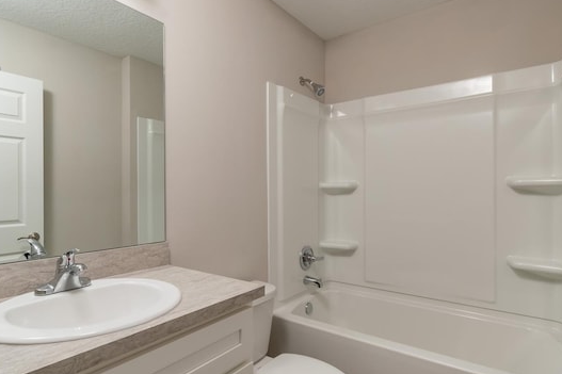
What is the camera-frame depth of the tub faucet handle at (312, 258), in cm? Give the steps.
Edge pixels: (303, 270), (322, 256)
Real span parallel to the image plane ~ 16.8 cm
Apparent span = sqrt((322 - 303)**2 + (270 - 256)**2) = 24 px
Focal length ~ 320 px
Depth = focal length * real span / apparent span = 320 * 16.8 / 24 = 224.0 cm
